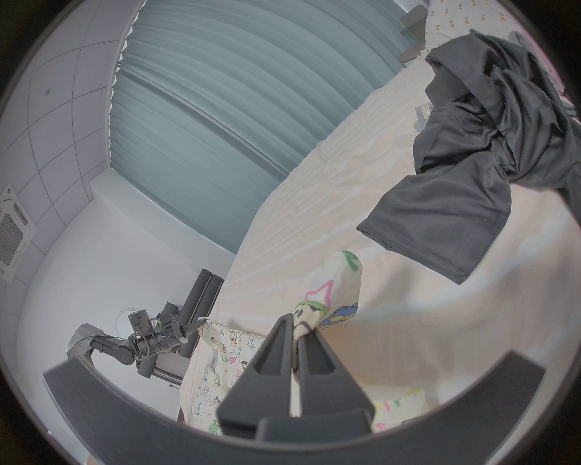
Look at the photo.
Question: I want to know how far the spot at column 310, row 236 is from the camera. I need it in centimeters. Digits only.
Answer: 34.4

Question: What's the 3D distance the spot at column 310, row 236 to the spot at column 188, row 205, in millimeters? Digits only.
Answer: 2092

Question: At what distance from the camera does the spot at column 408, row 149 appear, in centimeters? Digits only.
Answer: 21.0

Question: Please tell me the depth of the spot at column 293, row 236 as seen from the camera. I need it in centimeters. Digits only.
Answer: 42.1

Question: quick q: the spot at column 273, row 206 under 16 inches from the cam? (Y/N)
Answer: N

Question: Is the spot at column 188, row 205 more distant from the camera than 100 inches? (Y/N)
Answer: N

